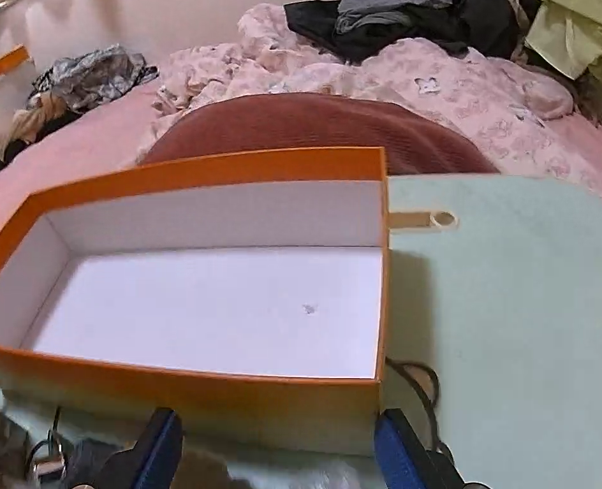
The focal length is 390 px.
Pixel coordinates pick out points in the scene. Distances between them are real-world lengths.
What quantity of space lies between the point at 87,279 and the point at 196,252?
0.084 m

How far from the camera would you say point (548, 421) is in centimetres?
13.7

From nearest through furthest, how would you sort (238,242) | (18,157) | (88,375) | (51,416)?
1. (88,375)
2. (51,416)
3. (238,242)
4. (18,157)

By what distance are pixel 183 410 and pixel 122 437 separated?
0.055 metres

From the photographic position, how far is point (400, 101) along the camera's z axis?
0.534 m

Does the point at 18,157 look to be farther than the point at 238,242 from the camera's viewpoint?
Yes

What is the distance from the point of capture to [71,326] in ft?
0.705

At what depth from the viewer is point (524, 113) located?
1.670 ft

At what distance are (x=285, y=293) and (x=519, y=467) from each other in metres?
0.144

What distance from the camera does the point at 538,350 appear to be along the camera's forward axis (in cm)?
16.3

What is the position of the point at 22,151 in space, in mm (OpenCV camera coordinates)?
(-901, -357, 1043)

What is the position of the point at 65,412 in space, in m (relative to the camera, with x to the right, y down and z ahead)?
(-0.127, 0.086, 0.169)

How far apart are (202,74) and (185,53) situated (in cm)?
23.4

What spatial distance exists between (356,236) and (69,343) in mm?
183

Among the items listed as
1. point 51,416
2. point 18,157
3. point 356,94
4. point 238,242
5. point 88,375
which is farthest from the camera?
point 18,157

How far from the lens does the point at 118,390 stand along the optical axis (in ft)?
0.441

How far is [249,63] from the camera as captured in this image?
2.755ft

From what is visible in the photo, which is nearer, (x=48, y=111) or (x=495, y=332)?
(x=495, y=332)

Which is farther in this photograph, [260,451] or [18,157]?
[18,157]

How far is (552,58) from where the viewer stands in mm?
738

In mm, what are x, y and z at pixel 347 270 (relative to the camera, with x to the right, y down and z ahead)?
(25, 14, 213)

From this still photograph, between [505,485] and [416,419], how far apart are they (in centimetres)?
5.0

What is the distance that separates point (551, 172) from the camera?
420 mm
